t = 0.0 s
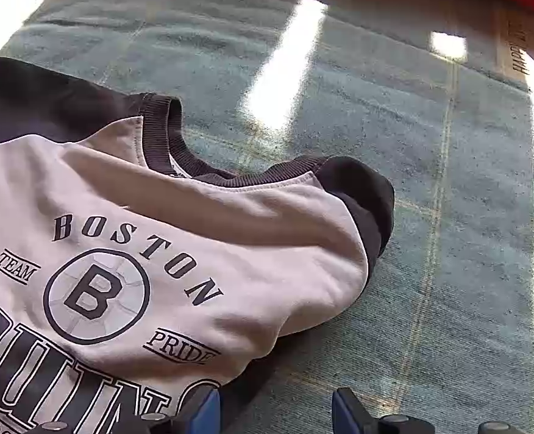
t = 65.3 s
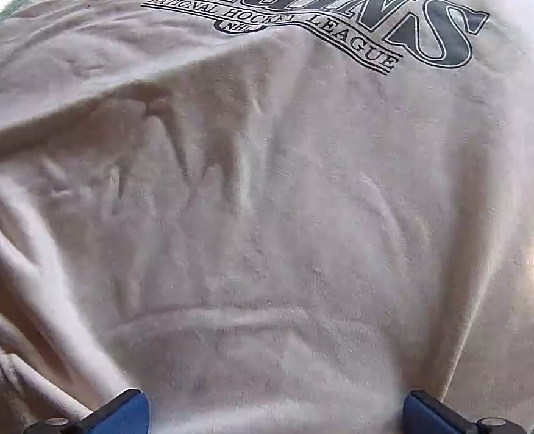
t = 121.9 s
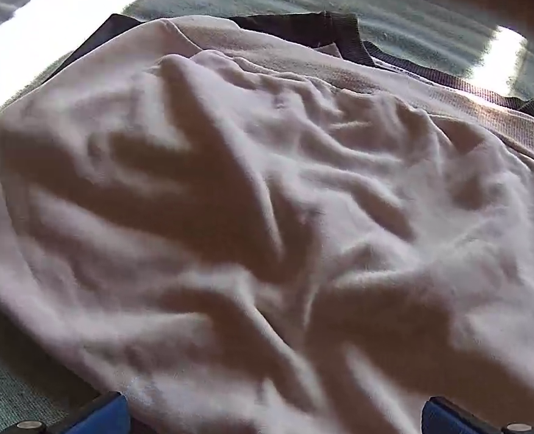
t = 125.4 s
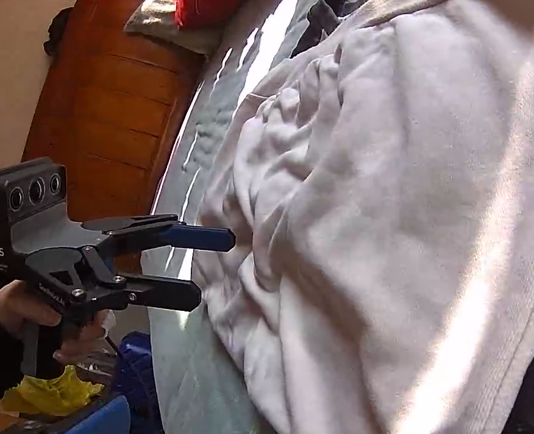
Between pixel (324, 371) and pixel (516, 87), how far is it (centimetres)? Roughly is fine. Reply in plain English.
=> The Euclidean distance from pixel (516, 87) to pixel (324, 371) measures 15 cm.
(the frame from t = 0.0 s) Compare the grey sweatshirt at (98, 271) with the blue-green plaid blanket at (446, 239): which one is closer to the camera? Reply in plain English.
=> Of the grey sweatshirt at (98, 271) and the blue-green plaid blanket at (446, 239), the lower depth value goes to the grey sweatshirt.
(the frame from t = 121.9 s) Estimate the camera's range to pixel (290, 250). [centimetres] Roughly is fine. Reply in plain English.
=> Pixel (290, 250) sits 20 cm from the camera.
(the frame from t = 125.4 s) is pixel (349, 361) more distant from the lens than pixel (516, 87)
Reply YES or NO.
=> YES
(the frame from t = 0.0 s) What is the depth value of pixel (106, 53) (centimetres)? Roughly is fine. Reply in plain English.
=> Judging by eye, pixel (106, 53) is 42 cm from the camera.
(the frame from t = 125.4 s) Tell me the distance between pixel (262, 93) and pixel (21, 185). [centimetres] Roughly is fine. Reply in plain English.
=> The 3D distance between pixel (262, 93) and pixel (21, 185) comes to 25 cm.
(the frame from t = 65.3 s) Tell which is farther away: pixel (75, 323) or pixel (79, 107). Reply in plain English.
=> Between pixel (75, 323) and pixel (79, 107), the greater distance from the camera belongs to pixel (79, 107).
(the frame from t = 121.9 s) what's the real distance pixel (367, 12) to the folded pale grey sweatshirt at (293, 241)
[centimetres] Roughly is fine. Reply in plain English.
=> Pixel (367, 12) and the folded pale grey sweatshirt at (293, 241) are 26 cm apart.
